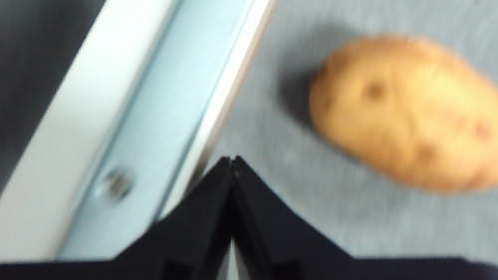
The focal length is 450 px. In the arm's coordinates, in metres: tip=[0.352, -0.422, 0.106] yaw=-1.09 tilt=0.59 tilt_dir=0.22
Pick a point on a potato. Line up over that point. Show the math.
Potato: at (398, 102)
Where the gripper would land: (198, 183)
Offset right in the picture ≈ 0.078 m
Offset up in the picture ≈ 0.034 m
Picture right, in the arm's axes = (cos(yaw), sin(yaw)) = (cos(-1.09), sin(-1.09)) = (0.462, -0.887)
Picture up, in the arm's axes = (-sin(yaw), cos(yaw)) = (0.887, 0.462)
Move = offset right · picture right + offset up · picture up = 0.078 · (0.462, -0.887) + 0.034 · (0.887, 0.462) = (0.066, -0.053) m
Target = tip + move = (0.352, -0.422) + (0.066, -0.053) = (0.418, -0.475) m
Length of the move = √(0.066² + (-0.053)²) = 0.085 m
Lined up before moving (within 0.02 m)? 0.085 ≥ 0.02, so no
